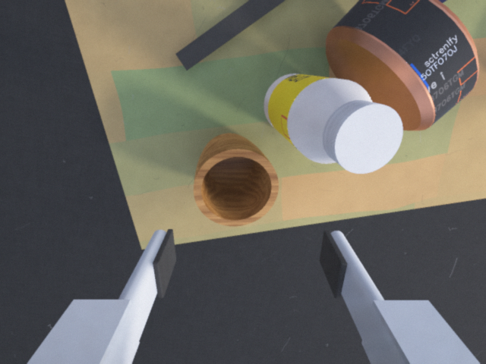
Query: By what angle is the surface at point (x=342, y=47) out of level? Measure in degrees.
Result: Approx. 90 degrees.
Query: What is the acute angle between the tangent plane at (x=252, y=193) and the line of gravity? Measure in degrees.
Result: Approx. 4 degrees.
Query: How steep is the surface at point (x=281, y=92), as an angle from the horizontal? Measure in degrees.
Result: Approx. 90 degrees.
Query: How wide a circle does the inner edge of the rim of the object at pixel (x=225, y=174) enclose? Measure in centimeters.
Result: Approx. 4 cm.
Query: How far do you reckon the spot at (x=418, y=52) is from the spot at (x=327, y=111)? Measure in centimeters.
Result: Approx. 5 cm.
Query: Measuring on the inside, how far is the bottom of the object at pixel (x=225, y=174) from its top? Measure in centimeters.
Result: Approx. 5 cm.
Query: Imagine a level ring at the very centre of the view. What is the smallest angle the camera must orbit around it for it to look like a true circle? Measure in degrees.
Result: Approx. 26 degrees.
